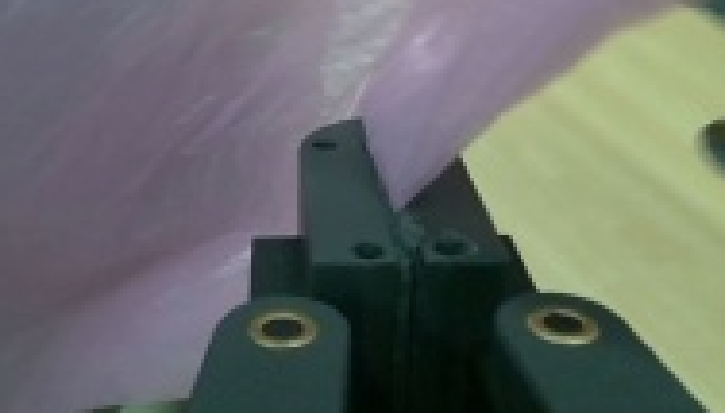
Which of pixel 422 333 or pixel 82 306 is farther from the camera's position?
pixel 82 306

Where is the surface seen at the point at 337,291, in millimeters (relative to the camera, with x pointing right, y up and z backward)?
(-3, -8, -81)

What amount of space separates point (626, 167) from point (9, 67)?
0.360 meters

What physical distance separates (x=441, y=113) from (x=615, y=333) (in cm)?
4.6

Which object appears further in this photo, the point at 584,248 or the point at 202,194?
the point at 584,248

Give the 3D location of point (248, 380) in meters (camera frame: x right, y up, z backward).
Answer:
(-0.009, -0.013, -0.065)

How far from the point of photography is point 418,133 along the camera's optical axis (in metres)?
0.111

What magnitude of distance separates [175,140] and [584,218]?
0.297m

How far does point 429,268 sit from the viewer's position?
0.082 meters

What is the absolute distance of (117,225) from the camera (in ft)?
0.544

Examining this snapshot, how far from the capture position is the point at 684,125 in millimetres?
469

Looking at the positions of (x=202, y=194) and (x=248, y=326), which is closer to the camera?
(x=248, y=326)

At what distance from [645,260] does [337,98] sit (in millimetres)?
298

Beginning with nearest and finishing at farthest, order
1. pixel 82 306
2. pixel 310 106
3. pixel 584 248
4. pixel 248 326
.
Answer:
pixel 248 326
pixel 310 106
pixel 82 306
pixel 584 248

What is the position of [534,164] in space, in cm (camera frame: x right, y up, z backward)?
(8.7, 2.3, -43.8)

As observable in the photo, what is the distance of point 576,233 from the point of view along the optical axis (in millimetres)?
413

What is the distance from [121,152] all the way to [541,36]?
3.45 inches

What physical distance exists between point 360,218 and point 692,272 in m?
0.355

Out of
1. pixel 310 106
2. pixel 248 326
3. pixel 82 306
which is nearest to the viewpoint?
pixel 248 326

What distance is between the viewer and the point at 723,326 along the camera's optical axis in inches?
15.40

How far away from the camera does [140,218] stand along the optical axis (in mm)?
166

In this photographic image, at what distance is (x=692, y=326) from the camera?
38.9 centimetres

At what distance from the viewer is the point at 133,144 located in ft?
0.522
